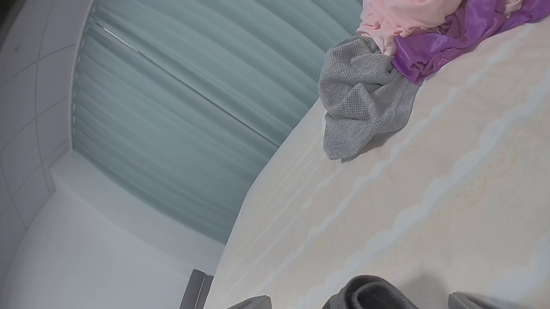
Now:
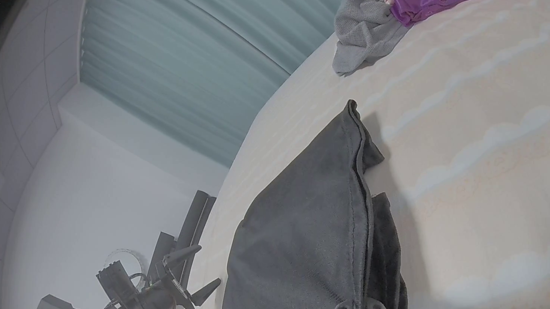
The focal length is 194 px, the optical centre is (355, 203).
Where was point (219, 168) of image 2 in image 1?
[215, 245]
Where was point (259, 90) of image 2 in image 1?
[249, 165]
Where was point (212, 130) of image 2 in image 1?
[205, 207]
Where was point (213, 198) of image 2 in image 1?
[210, 277]
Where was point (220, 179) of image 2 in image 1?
[216, 258]
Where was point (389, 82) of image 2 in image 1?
[432, 187]
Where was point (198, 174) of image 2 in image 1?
[193, 252]
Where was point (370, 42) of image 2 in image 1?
[376, 113]
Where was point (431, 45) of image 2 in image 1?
[483, 111]
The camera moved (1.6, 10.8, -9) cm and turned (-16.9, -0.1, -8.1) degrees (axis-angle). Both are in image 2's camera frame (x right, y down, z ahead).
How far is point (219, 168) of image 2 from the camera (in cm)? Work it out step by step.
Match in image 1: (215, 245)
Lens distortion: too large to triangulate
Depth: about 223.8 cm
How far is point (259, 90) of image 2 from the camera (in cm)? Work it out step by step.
Match in image 1: (249, 165)
Lens distortion: too large to triangulate
Depth: about 149.0 cm
